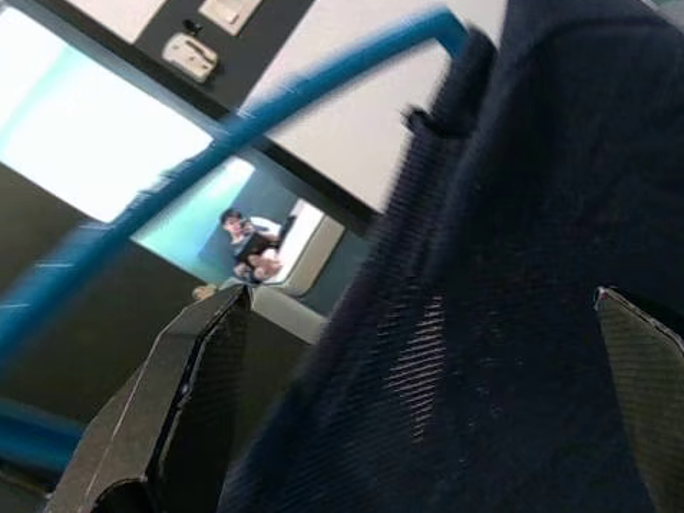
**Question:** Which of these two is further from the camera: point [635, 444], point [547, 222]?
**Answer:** Point [547, 222].

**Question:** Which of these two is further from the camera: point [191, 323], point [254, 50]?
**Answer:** Point [254, 50].

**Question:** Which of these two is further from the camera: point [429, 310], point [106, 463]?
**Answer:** Point [429, 310].

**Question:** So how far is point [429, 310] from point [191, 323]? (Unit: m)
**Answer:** 0.043 meters.

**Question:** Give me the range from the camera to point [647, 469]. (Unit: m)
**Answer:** 0.089 meters.

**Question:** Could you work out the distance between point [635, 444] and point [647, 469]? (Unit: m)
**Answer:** 0.005 meters.

